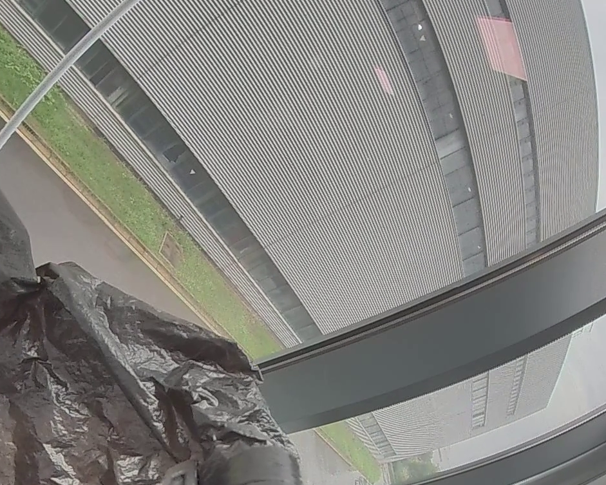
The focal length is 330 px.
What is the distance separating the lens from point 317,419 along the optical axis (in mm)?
645

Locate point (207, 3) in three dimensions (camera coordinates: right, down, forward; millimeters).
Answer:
(-118, -367, 444)

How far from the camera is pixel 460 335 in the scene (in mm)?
638

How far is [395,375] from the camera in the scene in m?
0.633

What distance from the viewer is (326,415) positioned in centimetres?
63.7

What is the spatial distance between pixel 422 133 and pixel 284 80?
0.282 metres

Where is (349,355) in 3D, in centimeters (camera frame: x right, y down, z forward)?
(10.6, 23.6, 70.4)

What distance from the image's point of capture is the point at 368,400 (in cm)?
61.9

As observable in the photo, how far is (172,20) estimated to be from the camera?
455 millimetres

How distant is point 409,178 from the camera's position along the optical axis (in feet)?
2.301

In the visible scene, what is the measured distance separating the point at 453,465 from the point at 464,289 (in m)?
1.447

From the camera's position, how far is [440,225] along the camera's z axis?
2.507 feet

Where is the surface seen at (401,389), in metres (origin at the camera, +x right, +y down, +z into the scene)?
(0.199, 0.270, 0.612)

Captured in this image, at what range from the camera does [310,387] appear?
2.233 ft
